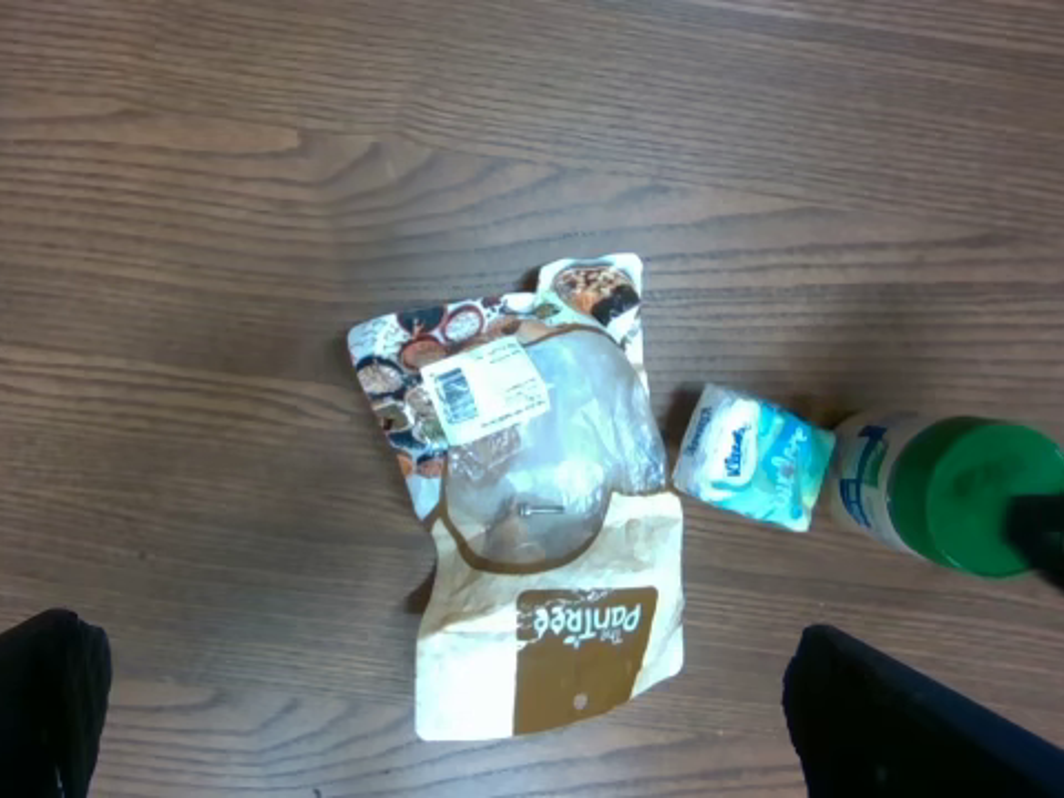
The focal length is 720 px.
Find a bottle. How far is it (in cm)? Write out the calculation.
Location: (929, 475)
Opposite edges: (935, 562), (964, 416)
Size in pixels = sqrt((964 - 935)^2 + (562 - 416)^2) = 149 px
Actual size: about 6.2 cm
Distance from the camera = focal length * actual size / size in pixels = 720 * 6.2 / 149 = 30.0 cm
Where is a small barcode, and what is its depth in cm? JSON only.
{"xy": [462, 411], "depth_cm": 31.5}
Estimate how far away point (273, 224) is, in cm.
35.7
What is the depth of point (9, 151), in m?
0.349
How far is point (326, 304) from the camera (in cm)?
36.0
